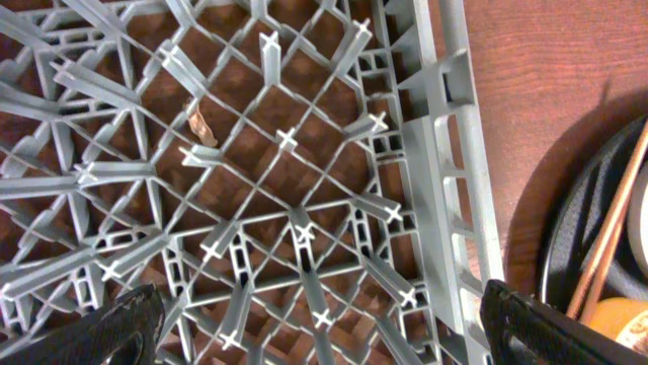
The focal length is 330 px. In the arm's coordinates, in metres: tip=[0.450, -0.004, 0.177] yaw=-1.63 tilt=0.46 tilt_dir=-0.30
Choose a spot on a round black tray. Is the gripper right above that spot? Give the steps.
Round black tray: at (585, 204)
Spot straight below the gripper: (303, 241)
Error right in the picture ≈ 0.271 m
Error up in the picture ≈ 0.016 m
Picture right, in the arm's axes = (cos(yaw), sin(yaw)) = (cos(-1.63), sin(-1.63)) = (-0.059, -0.998)
Picture up, in the arm's axes = (-sin(yaw), cos(yaw)) = (0.998, -0.059)
Move = error right * picture right + error up * picture up = 0.271 * (-0.059, -0.998) + 0.016 * (0.998, -0.059) = (0.000, -0.271) m
New position = tip + move = (0.450, -0.004) + (0.000, -0.271) = (0.450, -0.275) m
Distance to move = sqrt(0.000^2 + (-0.271)^2) = 0.271 m
Lined up (within 0.02 m)? 0.271 >= 0.02, so no
